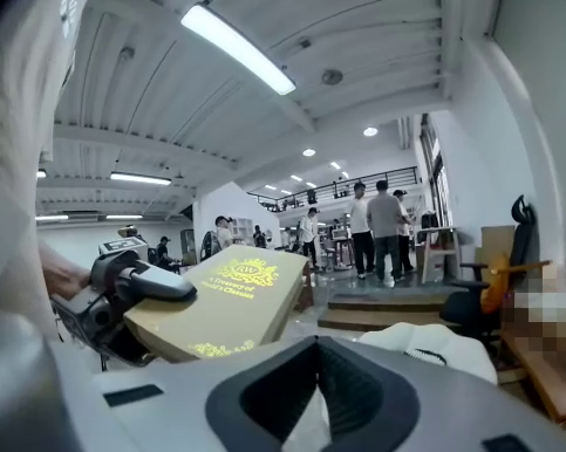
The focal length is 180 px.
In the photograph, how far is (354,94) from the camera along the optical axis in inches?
79.03

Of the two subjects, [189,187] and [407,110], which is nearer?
[407,110]

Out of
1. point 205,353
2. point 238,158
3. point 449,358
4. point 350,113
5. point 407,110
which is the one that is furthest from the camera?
point 238,158

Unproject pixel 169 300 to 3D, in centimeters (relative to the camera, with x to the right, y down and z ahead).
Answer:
(-13.2, 7.9, 17.9)

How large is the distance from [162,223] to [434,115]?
7640 mm

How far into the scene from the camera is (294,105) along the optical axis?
219.3cm

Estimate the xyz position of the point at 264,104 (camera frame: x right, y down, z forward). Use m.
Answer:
(-0.309, -1.650, 2.250)

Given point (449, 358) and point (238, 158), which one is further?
point (238, 158)

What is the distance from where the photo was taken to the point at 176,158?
3185mm

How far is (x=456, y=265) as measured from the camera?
5.451 feet

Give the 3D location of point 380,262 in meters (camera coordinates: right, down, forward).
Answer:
(1.451, 0.539, 2.330)

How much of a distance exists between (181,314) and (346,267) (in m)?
4.02

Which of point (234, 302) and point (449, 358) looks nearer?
point (234, 302)

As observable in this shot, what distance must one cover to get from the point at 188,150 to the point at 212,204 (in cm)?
213.3

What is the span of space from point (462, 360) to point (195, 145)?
13.380 ft

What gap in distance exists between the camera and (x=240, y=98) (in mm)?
2112

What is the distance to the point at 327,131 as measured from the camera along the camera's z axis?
2512 mm

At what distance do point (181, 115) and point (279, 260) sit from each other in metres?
2.89

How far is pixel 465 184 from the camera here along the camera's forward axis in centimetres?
155.2

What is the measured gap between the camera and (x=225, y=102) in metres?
2.14

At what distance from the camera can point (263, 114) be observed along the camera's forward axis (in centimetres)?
243.7

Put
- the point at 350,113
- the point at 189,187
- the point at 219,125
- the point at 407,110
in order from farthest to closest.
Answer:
the point at 189,187, the point at 219,125, the point at 350,113, the point at 407,110

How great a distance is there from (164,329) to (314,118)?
3.09 metres
